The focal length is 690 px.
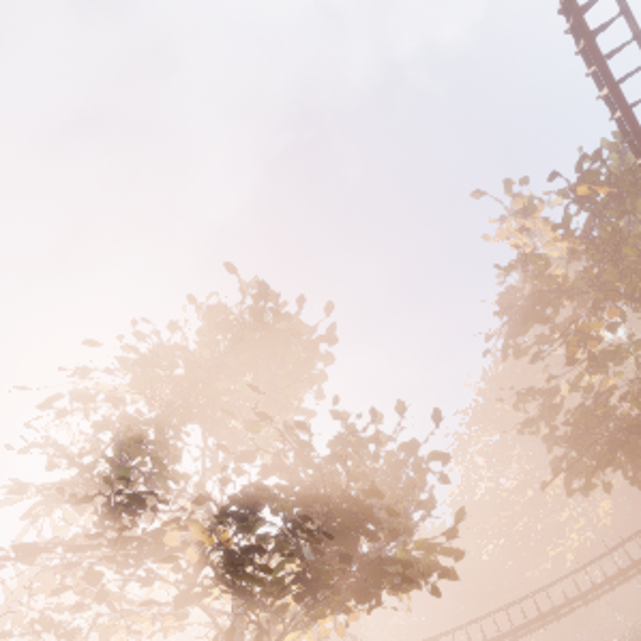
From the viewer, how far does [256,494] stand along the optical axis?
15891 millimetres

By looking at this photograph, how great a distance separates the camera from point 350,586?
16766mm

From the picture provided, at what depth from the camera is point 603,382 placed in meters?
27.4

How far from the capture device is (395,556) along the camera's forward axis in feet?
56.7

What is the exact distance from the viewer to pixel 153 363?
1763cm

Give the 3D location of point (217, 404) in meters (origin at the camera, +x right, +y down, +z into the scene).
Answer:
(-2.53, 2.19, 18.29)

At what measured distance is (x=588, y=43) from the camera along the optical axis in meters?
21.5

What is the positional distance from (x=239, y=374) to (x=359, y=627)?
37507 millimetres

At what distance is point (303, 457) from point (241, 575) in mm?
2645

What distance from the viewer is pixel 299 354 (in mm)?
21270

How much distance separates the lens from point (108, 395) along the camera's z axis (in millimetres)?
18226

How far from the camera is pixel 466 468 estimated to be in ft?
206

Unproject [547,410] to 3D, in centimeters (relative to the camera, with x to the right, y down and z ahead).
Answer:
(1101, 432, 3159)

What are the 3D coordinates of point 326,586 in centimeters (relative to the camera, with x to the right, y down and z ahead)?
(24, 588, 1514)
